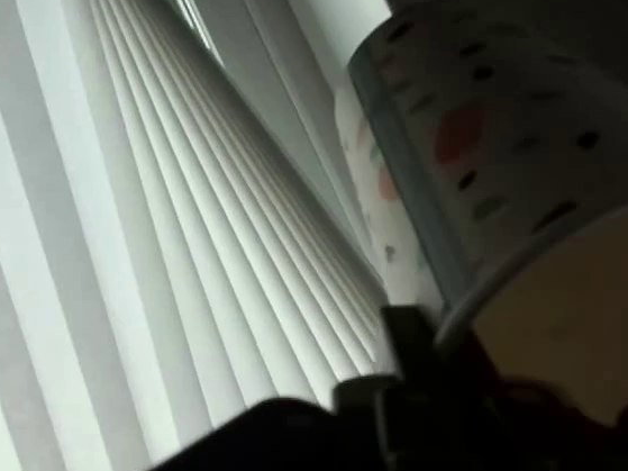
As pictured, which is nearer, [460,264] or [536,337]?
[460,264]

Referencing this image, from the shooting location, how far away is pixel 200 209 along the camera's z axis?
0.470 meters

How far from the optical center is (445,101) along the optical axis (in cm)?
17.7

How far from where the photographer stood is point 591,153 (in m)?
0.146

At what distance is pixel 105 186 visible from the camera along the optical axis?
468mm

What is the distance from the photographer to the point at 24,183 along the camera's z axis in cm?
45.5

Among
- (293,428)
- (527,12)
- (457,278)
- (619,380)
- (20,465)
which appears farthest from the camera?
(527,12)

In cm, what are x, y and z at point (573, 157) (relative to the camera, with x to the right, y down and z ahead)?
(4.5, -1.3, 14.7)

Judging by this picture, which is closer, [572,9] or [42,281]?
[42,281]

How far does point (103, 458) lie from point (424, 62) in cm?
33.8

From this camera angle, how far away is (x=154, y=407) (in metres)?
0.463

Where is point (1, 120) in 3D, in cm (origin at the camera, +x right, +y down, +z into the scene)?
(-17.5, -6.4, 45.4)

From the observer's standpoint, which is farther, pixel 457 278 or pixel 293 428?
pixel 457 278

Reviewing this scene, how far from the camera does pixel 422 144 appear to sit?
17.4 centimetres

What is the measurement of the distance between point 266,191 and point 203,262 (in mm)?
55

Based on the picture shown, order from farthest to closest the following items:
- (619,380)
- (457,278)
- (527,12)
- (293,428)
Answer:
(527,12), (619,380), (457,278), (293,428)

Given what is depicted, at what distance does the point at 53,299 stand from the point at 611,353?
13.10 inches

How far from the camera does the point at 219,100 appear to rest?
1.553 ft

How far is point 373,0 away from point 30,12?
19.5cm

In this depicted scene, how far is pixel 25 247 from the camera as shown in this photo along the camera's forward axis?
0.451m

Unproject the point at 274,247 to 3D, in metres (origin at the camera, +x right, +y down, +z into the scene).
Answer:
(-0.023, 0.007, 0.472)

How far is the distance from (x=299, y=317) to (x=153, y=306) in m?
0.084
